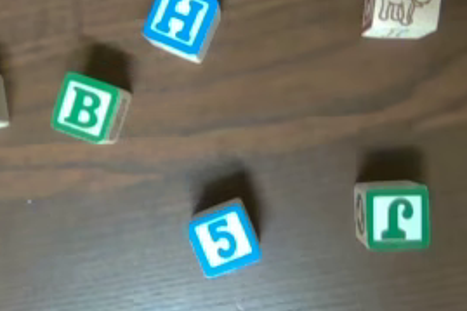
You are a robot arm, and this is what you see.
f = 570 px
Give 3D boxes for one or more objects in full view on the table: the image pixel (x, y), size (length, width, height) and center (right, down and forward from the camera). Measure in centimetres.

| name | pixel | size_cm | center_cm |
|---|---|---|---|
| wooden alphabet block | [389, 216] | [3.3, 3.3, 3.1] | [7.9, 2.9, 29.7] |
| wooden alphabet block | [89, 110] | [3.3, 3.1, 3.1] | [-7.4, -2.4, 29.9] |

